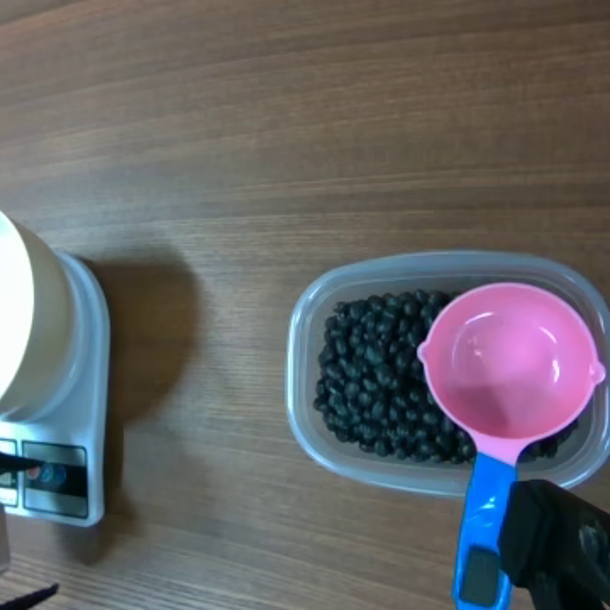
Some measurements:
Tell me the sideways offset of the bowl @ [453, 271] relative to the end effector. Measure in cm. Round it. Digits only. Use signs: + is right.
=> 10
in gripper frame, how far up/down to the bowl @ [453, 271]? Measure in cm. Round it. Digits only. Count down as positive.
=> 3
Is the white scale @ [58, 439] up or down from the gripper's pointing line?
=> down
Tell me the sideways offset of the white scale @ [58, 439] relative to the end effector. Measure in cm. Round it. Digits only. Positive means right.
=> -15
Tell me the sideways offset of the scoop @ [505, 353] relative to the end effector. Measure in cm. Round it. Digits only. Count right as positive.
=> 13
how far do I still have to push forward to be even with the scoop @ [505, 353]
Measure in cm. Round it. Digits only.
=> 17
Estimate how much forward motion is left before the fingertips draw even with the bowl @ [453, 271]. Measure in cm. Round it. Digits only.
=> 20
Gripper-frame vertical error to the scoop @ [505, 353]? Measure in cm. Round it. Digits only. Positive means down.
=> 7
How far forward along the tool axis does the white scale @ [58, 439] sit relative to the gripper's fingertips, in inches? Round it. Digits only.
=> 11
